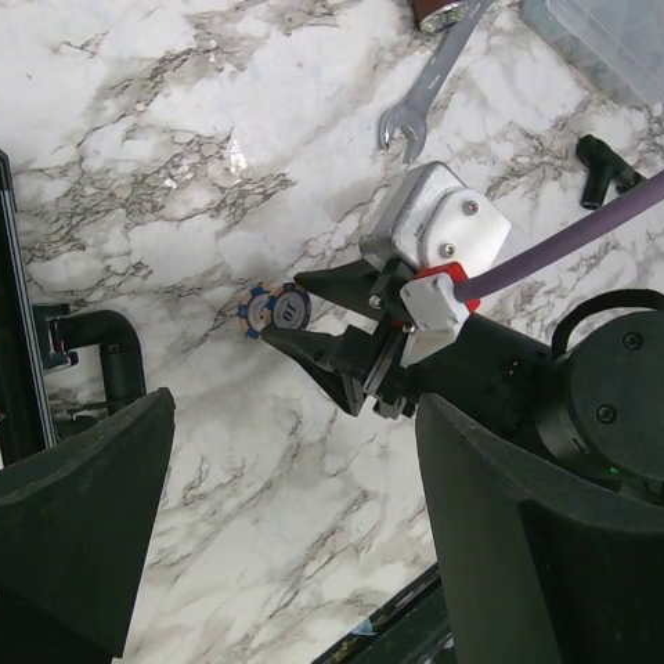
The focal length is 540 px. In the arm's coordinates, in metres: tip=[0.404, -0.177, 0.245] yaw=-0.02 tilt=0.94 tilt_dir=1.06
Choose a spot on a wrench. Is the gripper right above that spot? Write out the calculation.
Wrench: pixel (407, 116)
Spot straight below the gripper: (120, 347)
Offset right in the image ≈ 0.227 m
Offset up in the image ≈ 0.172 m
Image right, in the arm's axes = (cos(yaw), sin(yaw)) = (cos(-0.02), sin(-0.02)) = (1.000, -0.020)
Image up, in the arm's axes = (-sin(yaw), cos(yaw)) = (0.020, 1.000)
Move = offset right * image right + offset up * image up = 0.227 * (1.000, -0.020) + 0.172 * (0.020, 1.000) = (0.230, 0.167) m
New position = tip + move = (0.404, -0.177) + (0.230, 0.167) = (0.634, -0.010) m
Distance to move = sqrt(0.230^2 + 0.167^2) = 0.284 m
Lined up (within 0.02 m)? 0.284 >= 0.02, so no
